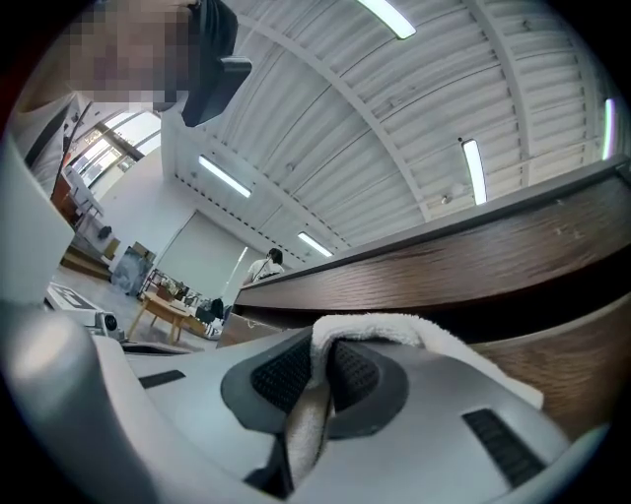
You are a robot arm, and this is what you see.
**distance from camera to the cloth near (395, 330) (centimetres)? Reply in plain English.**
The cloth near (395, 330) sits 9.4 cm from the camera.

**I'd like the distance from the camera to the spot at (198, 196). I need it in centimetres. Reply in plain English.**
In camera coordinates, the spot at (198, 196) has a depth of 342.0 cm.

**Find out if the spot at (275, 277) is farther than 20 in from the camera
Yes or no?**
no

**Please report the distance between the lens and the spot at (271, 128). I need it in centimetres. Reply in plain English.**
The spot at (271, 128) appears at a camera distance of 182.7 cm.

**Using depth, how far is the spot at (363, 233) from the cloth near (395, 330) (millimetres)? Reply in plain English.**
The direct distance between the spot at (363, 233) and the cloth near (395, 330) works out to 3399 mm.

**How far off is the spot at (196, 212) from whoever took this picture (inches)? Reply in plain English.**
The z-distance from the camera to the spot at (196, 212) is 137.8 in.

